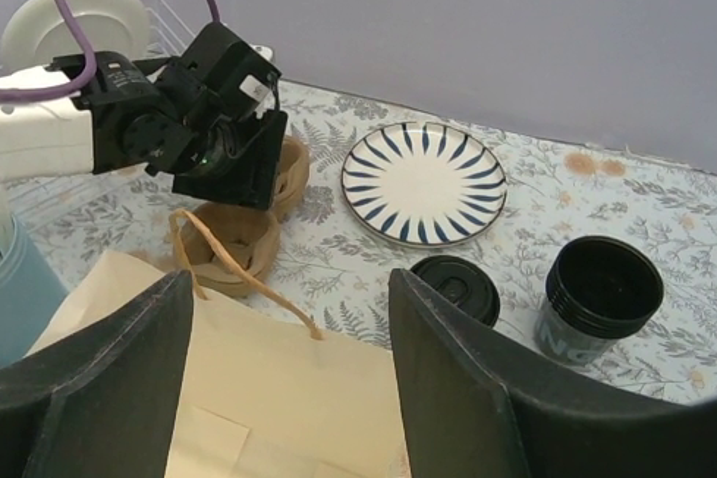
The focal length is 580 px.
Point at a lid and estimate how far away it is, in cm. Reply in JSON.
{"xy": [461, 280], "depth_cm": 52.6}
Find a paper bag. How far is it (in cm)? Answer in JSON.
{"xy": [288, 437], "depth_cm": 54.8}
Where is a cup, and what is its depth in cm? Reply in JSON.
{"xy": [604, 285], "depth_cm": 55.1}
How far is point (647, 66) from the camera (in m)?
0.676
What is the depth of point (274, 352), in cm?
36.3
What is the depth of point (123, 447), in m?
0.093
